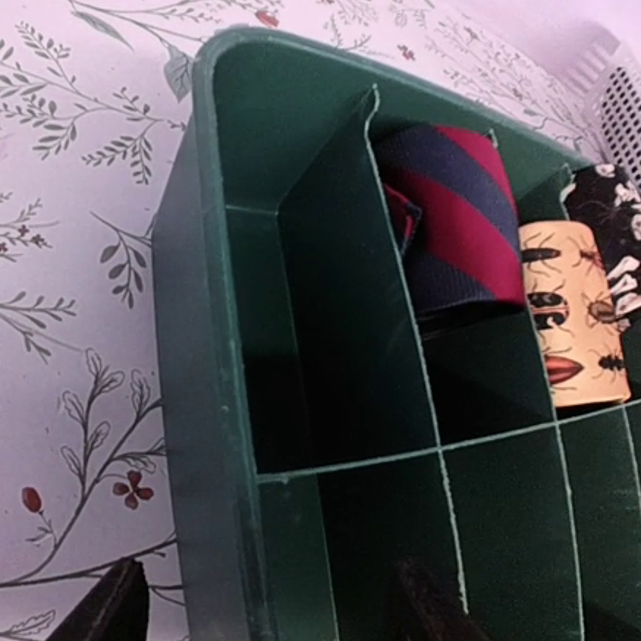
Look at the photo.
With respect to the gripper tips, the lateral displacement of the dark green container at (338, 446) is 2.3 cm to the right.
The approach depth from the fingertips to the dark green container is about 6.9 cm.
